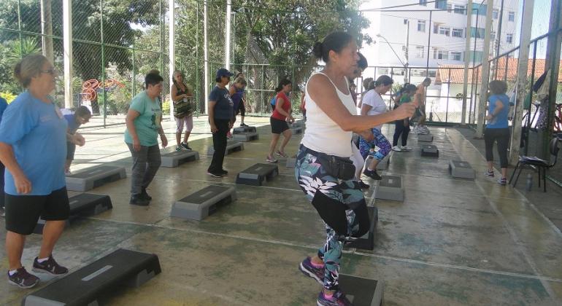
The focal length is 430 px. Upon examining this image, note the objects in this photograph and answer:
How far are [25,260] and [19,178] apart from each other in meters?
1.36

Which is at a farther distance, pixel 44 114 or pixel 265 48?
pixel 265 48

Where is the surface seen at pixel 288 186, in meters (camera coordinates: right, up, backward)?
(0.13, -0.55, -7.03)

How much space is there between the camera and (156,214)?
5.29 m

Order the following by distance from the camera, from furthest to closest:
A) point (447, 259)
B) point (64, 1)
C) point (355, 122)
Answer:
point (64, 1) > point (447, 259) > point (355, 122)

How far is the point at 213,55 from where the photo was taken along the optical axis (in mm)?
22500

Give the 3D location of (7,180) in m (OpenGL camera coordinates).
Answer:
(-1.94, -0.19, -3.05)

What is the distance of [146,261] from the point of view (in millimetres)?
3461

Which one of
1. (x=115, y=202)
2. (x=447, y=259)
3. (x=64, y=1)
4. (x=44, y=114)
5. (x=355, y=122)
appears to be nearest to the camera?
(x=355, y=122)

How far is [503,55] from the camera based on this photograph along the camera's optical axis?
1316cm

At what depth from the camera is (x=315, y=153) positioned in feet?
9.23

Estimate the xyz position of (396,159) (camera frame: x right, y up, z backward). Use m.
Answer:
(2.73, -0.15, -10.13)

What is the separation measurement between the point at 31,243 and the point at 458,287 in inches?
159

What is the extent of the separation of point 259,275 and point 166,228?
158cm

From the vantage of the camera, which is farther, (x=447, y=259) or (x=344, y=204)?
(x=447, y=259)

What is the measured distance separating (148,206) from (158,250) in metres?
1.53

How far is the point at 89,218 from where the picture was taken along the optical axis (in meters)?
5.07

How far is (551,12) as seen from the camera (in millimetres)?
8352

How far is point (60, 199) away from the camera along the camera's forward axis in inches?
129

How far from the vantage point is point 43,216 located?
329 cm

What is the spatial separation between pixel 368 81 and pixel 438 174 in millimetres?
2573

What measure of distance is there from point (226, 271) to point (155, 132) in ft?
7.80

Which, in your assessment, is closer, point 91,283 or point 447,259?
point 91,283
